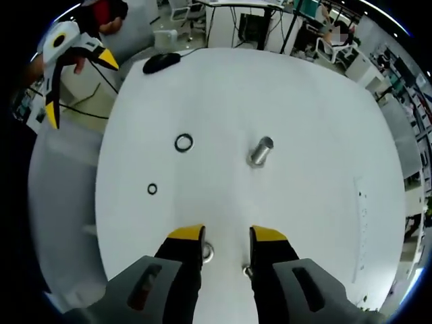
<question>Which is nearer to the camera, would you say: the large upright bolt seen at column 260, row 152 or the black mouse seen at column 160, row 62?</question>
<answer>the large upright bolt</answer>
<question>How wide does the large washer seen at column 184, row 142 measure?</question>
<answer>Just about 3.3 cm.</answer>
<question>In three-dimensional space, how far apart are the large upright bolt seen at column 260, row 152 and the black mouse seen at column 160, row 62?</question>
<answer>My estimate is 33.7 cm.</answer>
